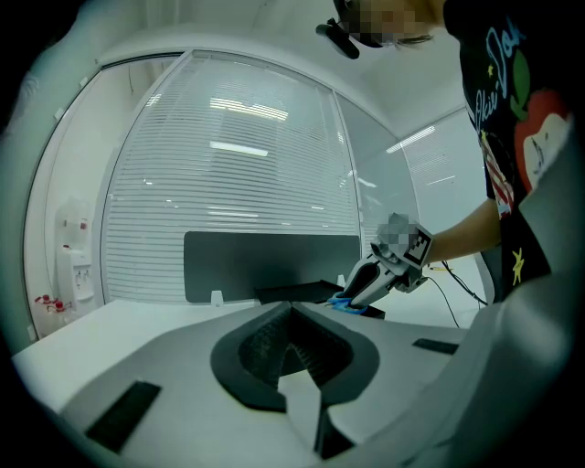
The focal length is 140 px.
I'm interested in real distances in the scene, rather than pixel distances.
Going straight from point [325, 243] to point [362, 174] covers 63.4 cm.
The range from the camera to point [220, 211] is 47.7 cm.
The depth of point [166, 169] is 39.2 cm.
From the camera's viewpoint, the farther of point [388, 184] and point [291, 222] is point [388, 184].
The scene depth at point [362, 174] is 87.0 cm.
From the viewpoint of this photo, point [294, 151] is 65.2 cm away.
